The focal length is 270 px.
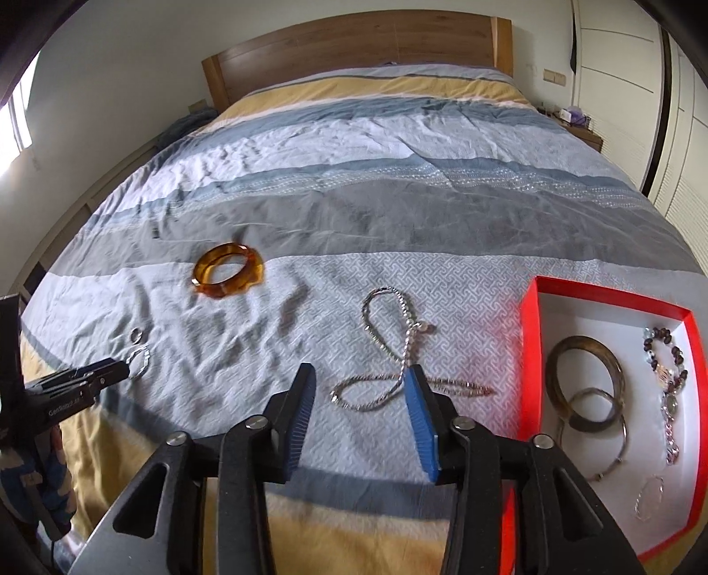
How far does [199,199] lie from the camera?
423 mm

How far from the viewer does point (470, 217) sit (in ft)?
0.882

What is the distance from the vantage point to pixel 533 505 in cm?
4.2

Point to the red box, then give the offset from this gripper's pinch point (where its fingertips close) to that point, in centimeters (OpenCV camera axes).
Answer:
[531, 354], offset (10.8, -0.3, 1.8)

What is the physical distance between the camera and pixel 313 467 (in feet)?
0.472

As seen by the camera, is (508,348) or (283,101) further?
(283,101)

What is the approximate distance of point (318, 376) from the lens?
183 mm

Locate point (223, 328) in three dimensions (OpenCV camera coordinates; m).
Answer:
(-0.123, 0.024, 0.223)

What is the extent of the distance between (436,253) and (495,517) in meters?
0.222

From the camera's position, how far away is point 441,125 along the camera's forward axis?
520 mm

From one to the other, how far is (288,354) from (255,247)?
0.147 metres

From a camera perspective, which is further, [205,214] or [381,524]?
[205,214]

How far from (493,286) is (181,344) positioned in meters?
0.283

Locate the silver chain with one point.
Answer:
(398, 354)

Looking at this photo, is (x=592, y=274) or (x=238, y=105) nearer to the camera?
(x=592, y=274)

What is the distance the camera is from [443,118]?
566 mm

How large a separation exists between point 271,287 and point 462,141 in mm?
459

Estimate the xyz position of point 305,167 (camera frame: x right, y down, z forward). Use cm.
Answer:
(-9.6, -23.2, 42.7)

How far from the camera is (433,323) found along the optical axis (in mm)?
196
